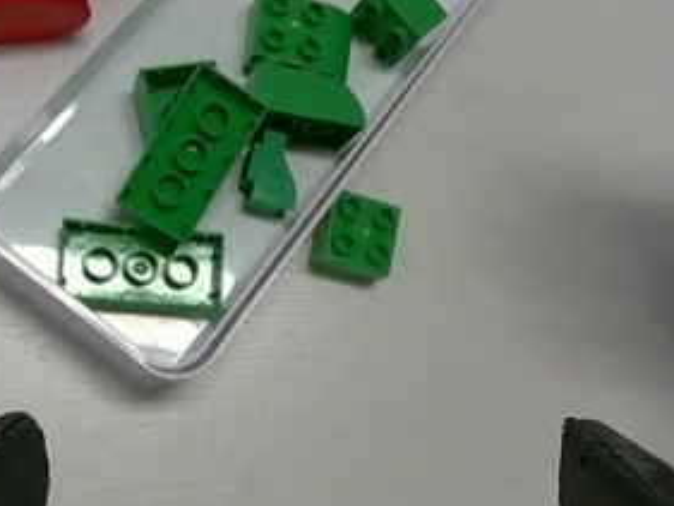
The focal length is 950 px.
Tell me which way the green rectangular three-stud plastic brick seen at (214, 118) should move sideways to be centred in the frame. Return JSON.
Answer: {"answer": "right"}
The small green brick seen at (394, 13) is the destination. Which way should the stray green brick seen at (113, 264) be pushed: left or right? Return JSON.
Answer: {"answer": "right"}
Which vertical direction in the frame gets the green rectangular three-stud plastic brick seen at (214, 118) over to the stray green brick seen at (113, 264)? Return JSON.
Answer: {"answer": "down"}
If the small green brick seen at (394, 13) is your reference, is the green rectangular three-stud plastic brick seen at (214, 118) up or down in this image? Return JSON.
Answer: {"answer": "down"}
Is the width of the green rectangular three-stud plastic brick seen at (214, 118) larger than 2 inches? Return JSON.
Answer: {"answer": false}
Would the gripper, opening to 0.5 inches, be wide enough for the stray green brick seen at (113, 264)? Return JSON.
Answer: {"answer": false}
